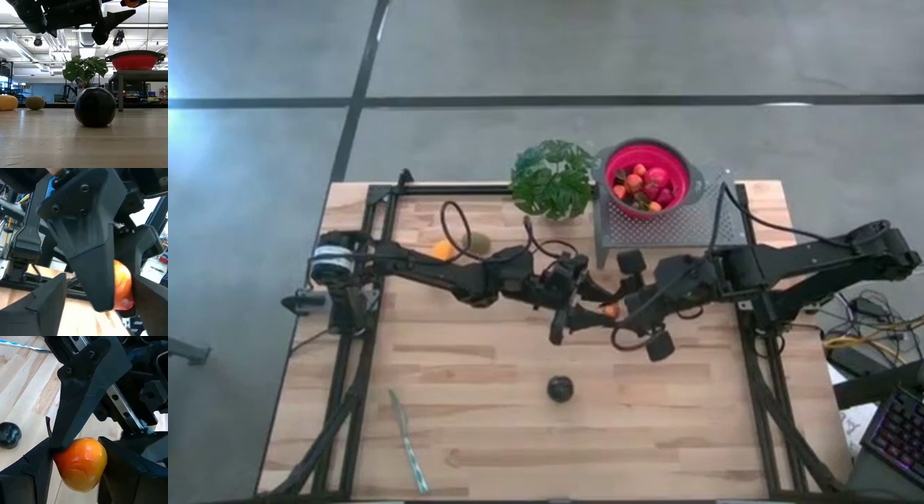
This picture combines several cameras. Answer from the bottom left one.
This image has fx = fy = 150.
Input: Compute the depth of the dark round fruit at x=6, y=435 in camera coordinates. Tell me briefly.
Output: The estimated depth of the dark round fruit at x=6, y=435 from the camera is 305mm.
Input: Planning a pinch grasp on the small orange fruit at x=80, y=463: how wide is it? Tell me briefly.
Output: To fit around the small orange fruit at x=80, y=463, the fingers should spread 30mm.
